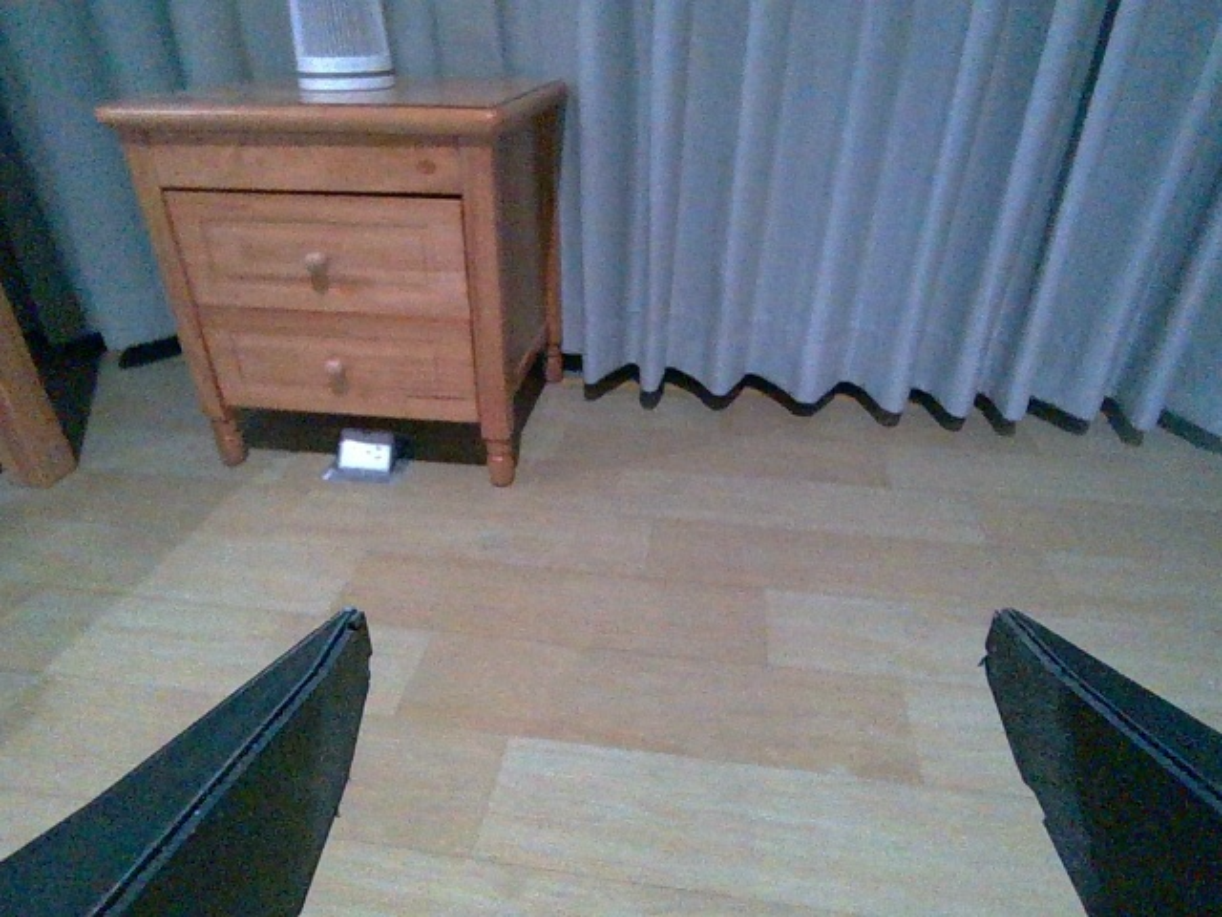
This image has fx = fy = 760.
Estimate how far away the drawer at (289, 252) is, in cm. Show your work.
Real size: about 35.2 cm
Edge pixels: (178, 248), (462, 259)
Size in pixels = sqrt((462 - 178)^2 + (259 - 248)^2) = 284 px
Distance from the camera = focal length * real size / size in pixels = 760 * 35.2 / 284 = 94.2 cm
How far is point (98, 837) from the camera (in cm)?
6.3
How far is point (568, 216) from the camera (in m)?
1.14
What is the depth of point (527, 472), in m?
1.15
